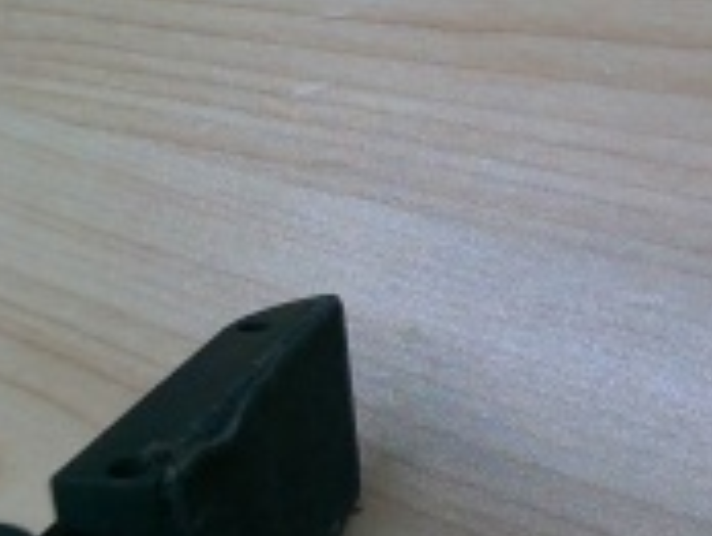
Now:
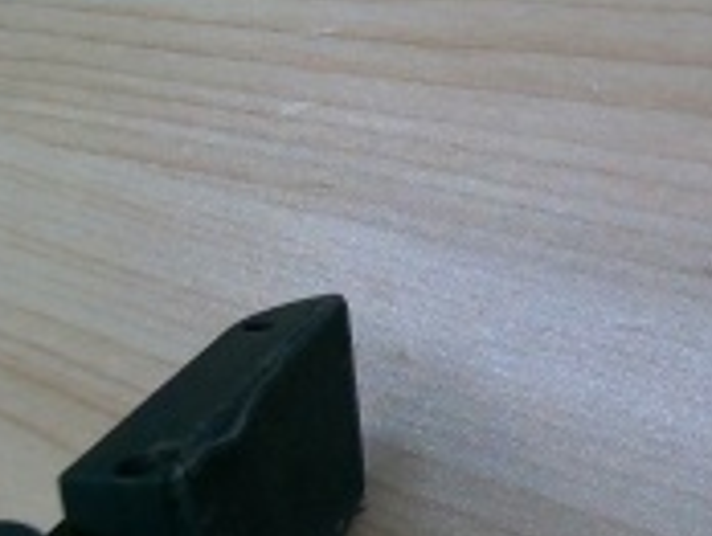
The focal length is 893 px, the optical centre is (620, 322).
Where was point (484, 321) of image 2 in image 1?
[496, 298]
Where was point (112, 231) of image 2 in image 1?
[129, 207]
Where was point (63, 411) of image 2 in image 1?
[81, 382]
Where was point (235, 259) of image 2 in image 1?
[250, 236]
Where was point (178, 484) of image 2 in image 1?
on the gripper
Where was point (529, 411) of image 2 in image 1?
[541, 386]
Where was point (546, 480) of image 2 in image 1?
[557, 454]
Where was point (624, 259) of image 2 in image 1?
[634, 239]
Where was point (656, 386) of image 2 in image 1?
[666, 363]
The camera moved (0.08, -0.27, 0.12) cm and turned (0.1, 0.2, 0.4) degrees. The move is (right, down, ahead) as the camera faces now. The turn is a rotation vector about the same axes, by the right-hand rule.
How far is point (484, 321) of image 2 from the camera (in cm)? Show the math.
In image 1: (496, 298)
Lens distortion: small
Without the rotation = (496, 298) rotated by (-0.1, -0.2, -0.4) degrees = (493, 300)
Shift in y = 300 - 321 = -21 px
Pixels from centre = 300 - 322 = -22 px
Depth = (focal length × move down - pixels from centre × move ahead) / shift = (893 × (-0.27) - (-22) × 0.12) / (-21) = (-241.11 - (-2.64)) / (-21) = -238.47 / (-21) = 11.4 cm
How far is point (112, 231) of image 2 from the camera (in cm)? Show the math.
In image 1: (129, 207)
Lens distortion: small
Without the rotation = (129, 207) rotated by (-0.1, -0.2, -0.4) degrees = (124, 212)
Shift in y = 212 - 231 = -19 px
Pixels from centre = 212 - 322 = -110 px
Depth = (focal length × move down - pixels from centre × move ahead) / shift = (893 × (-0.27) - (-110) × 0.12) / (-19) = (-241.11 - (-13.2)) / (-19) = -227.91 / (-19) = 12.0 cm
